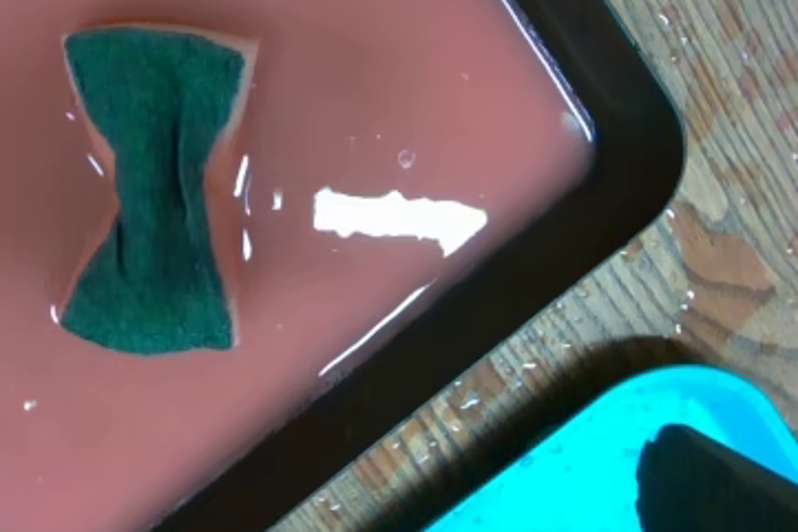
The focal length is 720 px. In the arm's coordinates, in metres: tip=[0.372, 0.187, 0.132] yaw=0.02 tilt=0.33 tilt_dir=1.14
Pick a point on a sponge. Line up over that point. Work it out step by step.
Sponge: pixel (162, 78)
Going straight down, the gripper lands at: (227, 245)
Error right in the image ≈ -0.019 m
Error up in the image ≈ 0.050 m
Image right, in the arm's axes = (cos(yaw), sin(yaw)) = (cos(0.02), sin(0.02)) = (1.000, 0.020)
Image up, in the arm's axes = (-sin(yaw), cos(yaw)) = (-0.020, 1.000)
Move = error right × image right + error up × image up = -0.019 × (1.000, 0.020) + 0.050 × (-0.020, 1.000) = (-0.020, 0.050) m
Target = tip + move = (0.372, 0.187) + (-0.020, 0.050) = (0.352, 0.237) m
Distance to move = √((-0.020)² + 0.050²) = 0.054 m
Lined up already (within 0.02 m)? 0.054 ≥ 0.02, so no
